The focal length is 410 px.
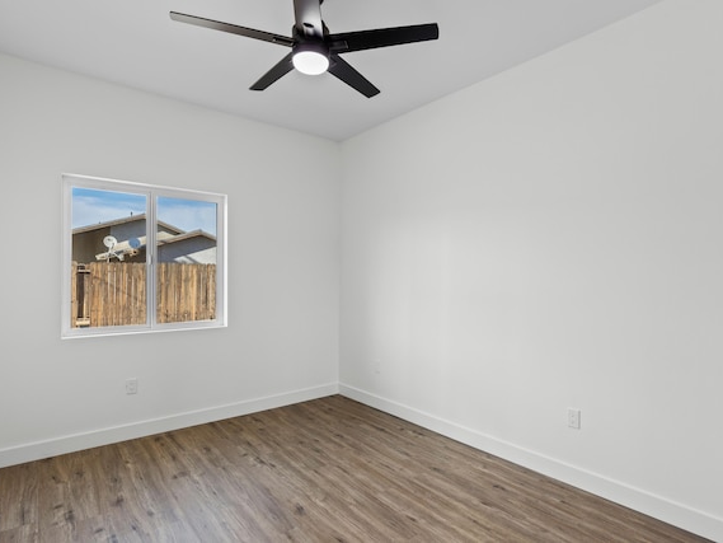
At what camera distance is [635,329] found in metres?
2.29

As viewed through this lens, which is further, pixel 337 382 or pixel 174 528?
pixel 337 382

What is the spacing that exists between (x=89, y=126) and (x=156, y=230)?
900 mm

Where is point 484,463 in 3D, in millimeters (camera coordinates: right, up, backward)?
(860, -1336, -2852)

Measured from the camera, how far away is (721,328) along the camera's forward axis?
1997 mm

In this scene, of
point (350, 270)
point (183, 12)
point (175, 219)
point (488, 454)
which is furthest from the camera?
point (350, 270)

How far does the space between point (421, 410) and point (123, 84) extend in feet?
11.8

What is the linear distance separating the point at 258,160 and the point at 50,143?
1.60 meters

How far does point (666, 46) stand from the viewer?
219 centimetres

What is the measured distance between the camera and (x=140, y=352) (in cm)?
337

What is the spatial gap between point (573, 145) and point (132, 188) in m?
3.32

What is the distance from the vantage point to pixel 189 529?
214cm

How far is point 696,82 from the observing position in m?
2.09

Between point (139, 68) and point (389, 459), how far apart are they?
3.33m

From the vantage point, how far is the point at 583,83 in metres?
2.53

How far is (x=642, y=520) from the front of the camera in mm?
2167

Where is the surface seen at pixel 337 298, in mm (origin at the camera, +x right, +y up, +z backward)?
(-265, -297, -4592)

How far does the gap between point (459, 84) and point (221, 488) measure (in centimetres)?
328

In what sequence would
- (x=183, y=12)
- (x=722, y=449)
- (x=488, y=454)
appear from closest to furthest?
(x=722, y=449)
(x=183, y=12)
(x=488, y=454)

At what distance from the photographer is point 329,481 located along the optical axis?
263 centimetres

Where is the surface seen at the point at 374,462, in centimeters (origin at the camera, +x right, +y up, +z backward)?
(9, -134, -289)

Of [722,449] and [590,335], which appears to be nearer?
[722,449]

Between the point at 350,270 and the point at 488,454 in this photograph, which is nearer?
the point at 488,454
